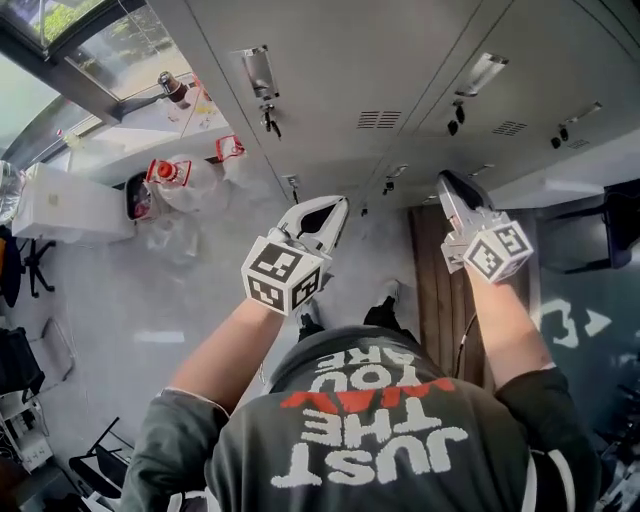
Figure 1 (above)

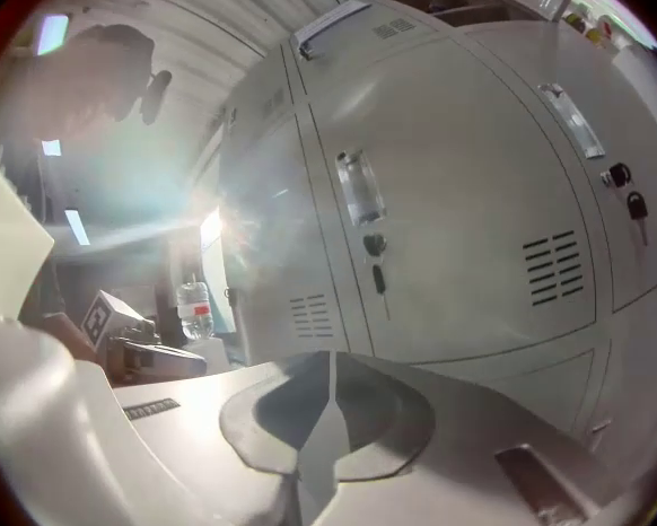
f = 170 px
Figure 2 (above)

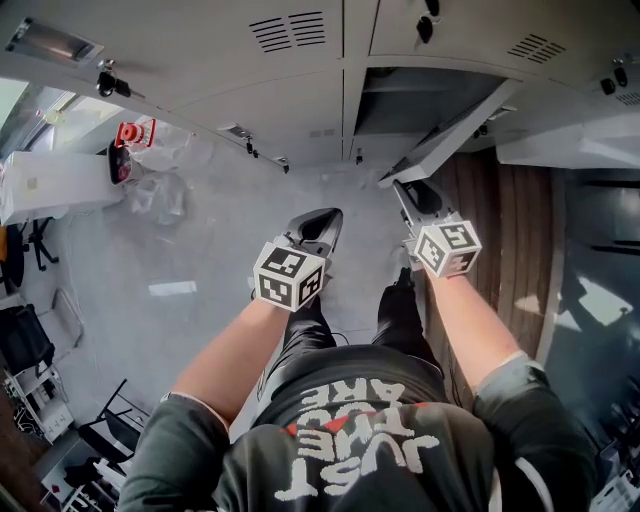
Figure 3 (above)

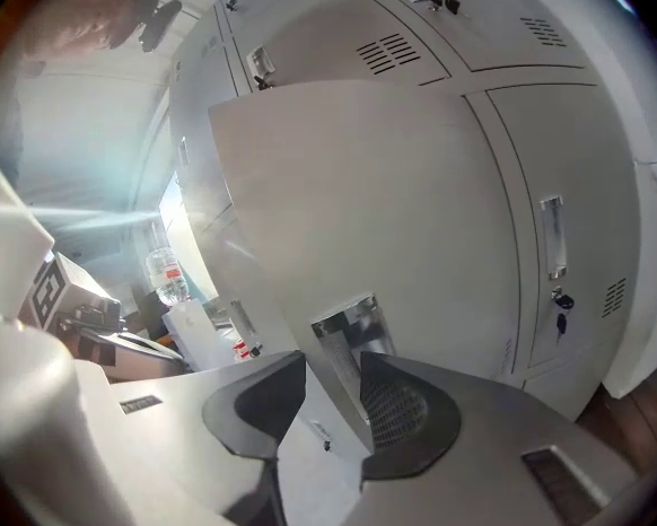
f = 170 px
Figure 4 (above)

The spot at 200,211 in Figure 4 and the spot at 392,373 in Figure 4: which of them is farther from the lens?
The spot at 200,211 in Figure 4, by depth.
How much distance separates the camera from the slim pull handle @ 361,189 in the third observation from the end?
I'd say 7.5in.
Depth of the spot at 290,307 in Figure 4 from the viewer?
4.0in or so.
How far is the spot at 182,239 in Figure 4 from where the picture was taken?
Roughly 78.2in.
